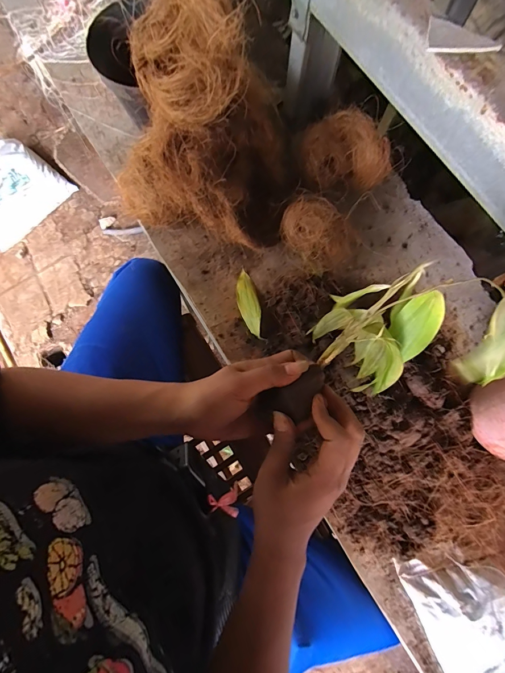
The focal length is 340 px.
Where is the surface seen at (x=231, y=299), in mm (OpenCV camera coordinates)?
(-33, -56, 516)

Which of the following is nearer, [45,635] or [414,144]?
[45,635]

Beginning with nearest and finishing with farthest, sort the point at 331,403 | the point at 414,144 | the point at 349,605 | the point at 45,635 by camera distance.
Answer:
the point at 45,635
the point at 331,403
the point at 349,605
the point at 414,144

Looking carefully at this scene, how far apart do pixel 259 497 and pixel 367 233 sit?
0.43 metres

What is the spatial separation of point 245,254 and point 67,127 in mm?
1275

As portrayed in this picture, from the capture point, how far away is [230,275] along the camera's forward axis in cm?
52.6

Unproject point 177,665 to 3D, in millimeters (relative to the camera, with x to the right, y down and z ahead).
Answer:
(-59, 259, 266)

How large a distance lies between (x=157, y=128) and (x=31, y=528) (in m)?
0.45

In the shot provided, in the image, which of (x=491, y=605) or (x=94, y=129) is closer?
(x=491, y=605)

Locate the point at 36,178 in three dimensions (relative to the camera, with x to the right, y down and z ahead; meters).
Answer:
(-0.795, -0.581, 1.242)

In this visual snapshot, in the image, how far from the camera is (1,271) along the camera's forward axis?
1.25 m

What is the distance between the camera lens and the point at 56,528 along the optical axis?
0.24 metres

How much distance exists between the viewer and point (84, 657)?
209 mm

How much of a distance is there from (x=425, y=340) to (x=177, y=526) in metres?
0.33

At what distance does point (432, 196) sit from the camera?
96.9cm

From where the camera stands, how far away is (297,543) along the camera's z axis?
0.30 metres

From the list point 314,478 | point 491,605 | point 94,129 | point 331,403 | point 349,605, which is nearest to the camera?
point 314,478

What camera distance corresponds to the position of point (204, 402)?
0.984 feet

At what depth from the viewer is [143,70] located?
37.6 cm

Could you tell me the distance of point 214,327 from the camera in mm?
506

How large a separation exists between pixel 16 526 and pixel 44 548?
2.4 centimetres

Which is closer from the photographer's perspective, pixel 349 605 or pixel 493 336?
pixel 493 336

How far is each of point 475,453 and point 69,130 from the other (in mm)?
1648
